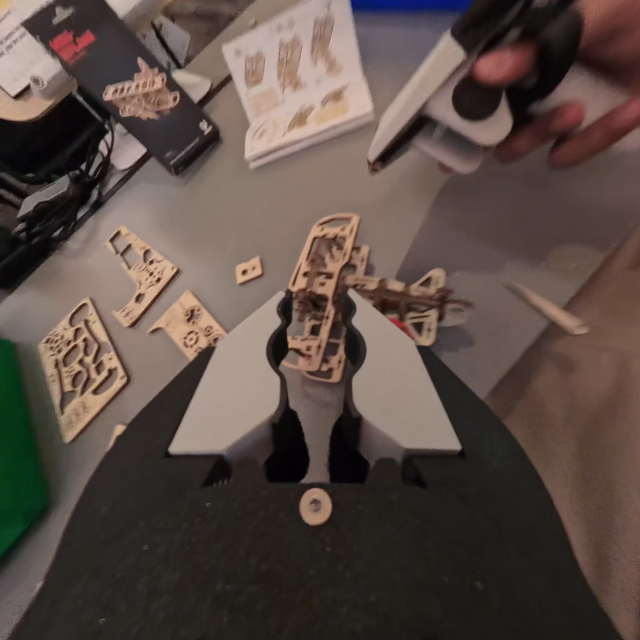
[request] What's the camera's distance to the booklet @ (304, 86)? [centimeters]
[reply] approx. 35.7 centimeters
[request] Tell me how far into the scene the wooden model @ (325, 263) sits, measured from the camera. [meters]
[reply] approx. 0.204 meters
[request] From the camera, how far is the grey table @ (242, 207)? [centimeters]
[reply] approx. 33.2 centimeters
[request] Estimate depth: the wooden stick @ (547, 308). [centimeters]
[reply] approx. 18.4 centimeters
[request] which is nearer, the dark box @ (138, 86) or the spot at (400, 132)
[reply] the spot at (400, 132)
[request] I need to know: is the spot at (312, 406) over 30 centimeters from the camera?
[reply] no
